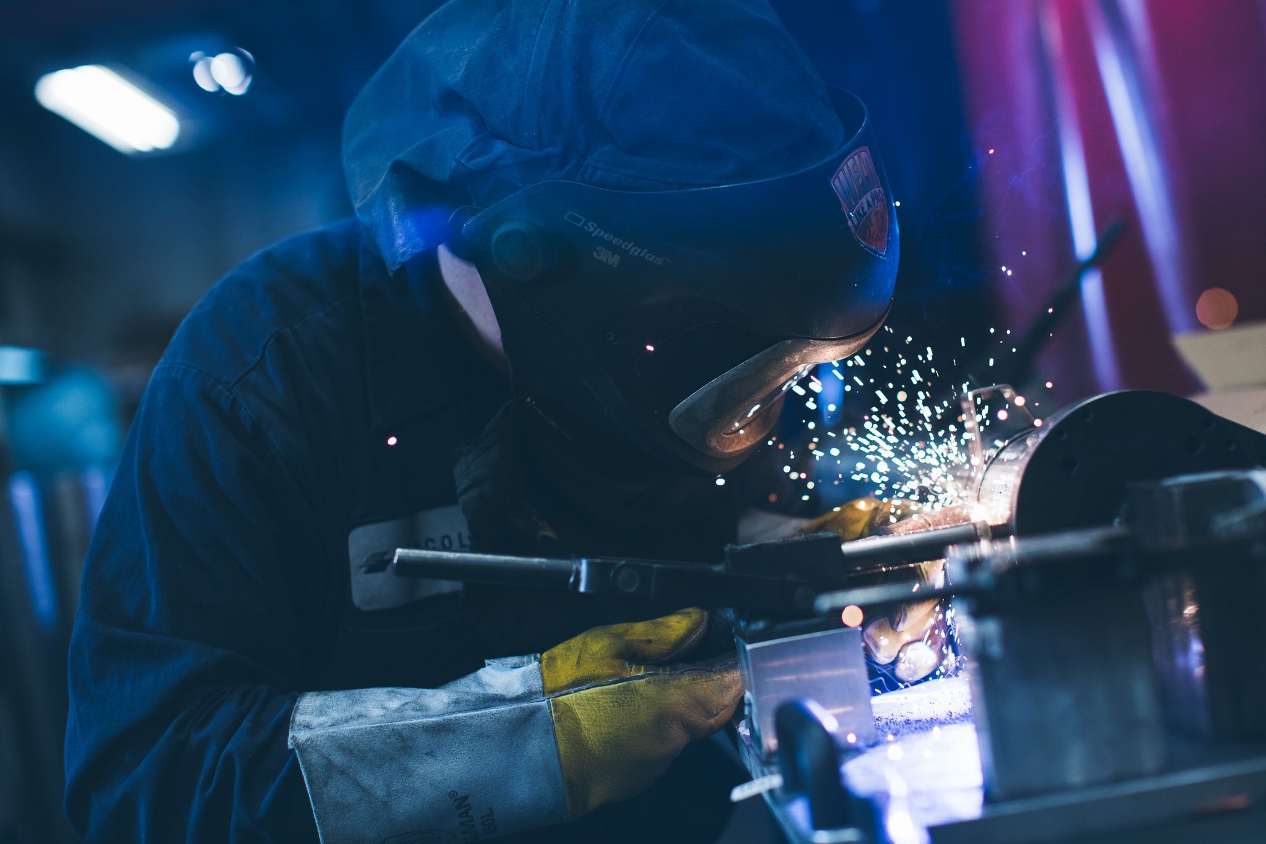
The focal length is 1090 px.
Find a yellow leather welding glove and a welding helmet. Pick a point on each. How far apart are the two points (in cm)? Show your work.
Yellow leather welding glove: at (632, 705), depth ≈ 65.8 cm
Welding helmet: at (687, 295), depth ≈ 64.6 cm
Gap across the image ≈ 24.9 cm
Depth gap = 65.8 − 64.6 = 1.2 cm
Straight-line distance = √(gap across the image² + depth gap²) = √(24.9² + 1.2²) = 24.9 cm
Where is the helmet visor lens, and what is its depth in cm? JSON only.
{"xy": [752, 395], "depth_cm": 67.8}
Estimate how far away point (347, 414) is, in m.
0.801
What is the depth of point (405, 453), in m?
0.807
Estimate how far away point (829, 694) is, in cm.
55.5
